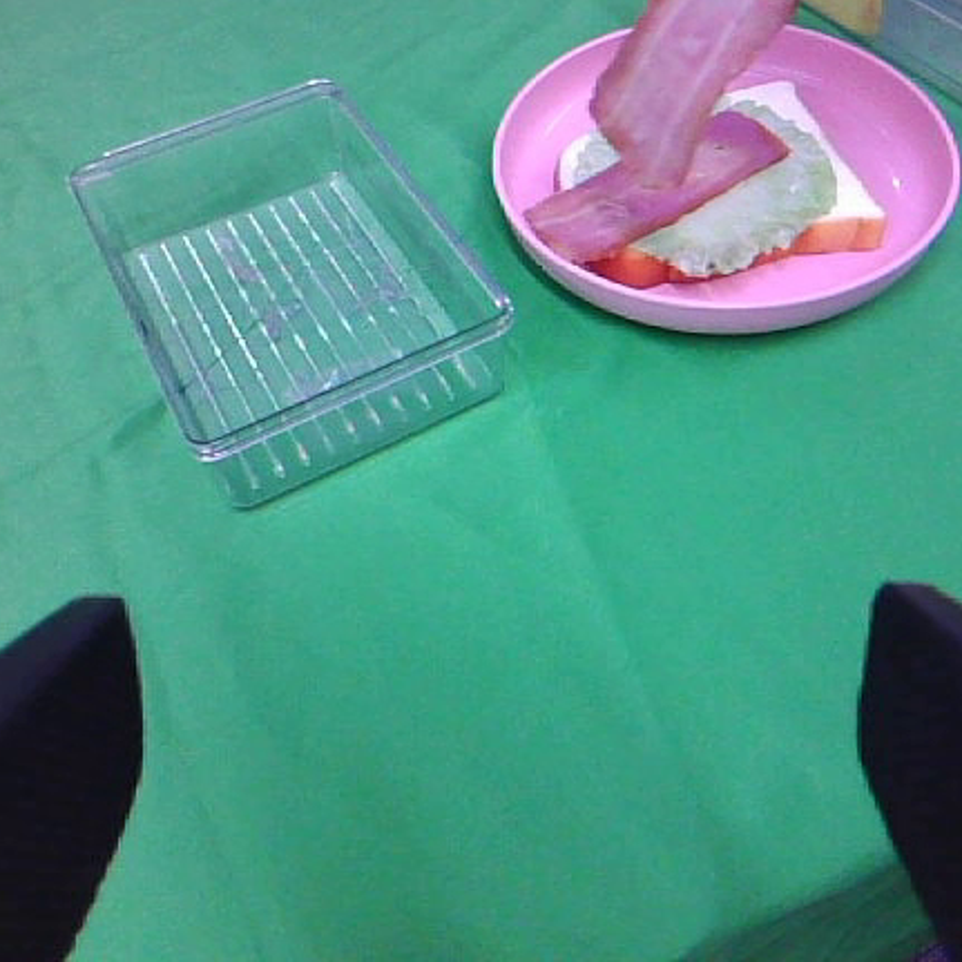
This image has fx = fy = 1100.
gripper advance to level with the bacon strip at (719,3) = 324 millimetres
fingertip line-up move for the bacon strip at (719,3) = 87 millimetres to the right; 57 millimetres up
